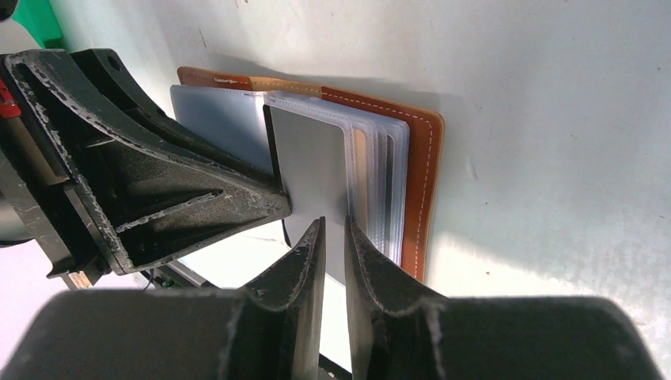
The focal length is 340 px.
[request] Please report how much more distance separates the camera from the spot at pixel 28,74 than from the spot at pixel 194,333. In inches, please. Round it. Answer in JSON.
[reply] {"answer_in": 4}
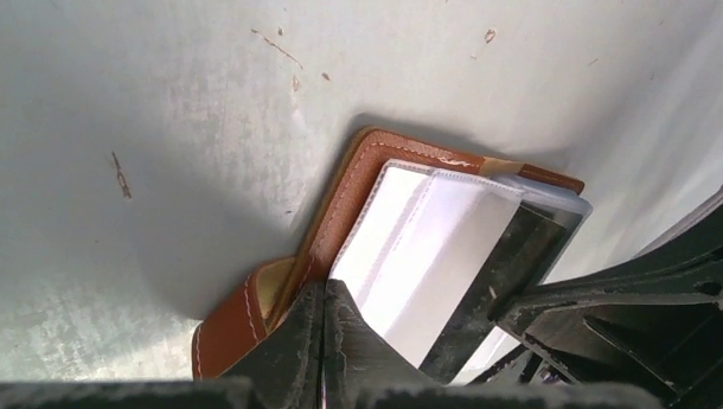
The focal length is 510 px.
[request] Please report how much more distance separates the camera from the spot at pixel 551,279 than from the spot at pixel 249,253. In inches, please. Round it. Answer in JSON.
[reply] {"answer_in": 8}
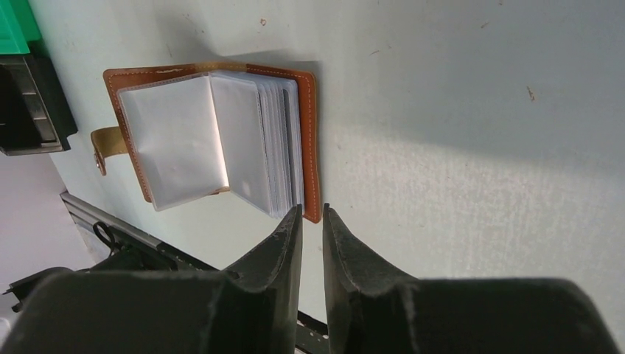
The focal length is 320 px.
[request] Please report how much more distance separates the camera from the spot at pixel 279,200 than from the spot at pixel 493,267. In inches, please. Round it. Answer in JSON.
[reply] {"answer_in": 2}
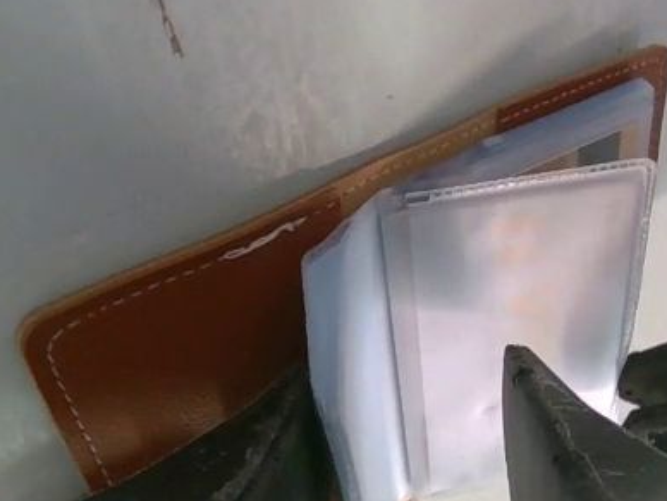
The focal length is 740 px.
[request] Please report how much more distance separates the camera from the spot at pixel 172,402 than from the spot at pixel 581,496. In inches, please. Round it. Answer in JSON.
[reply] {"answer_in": 3}
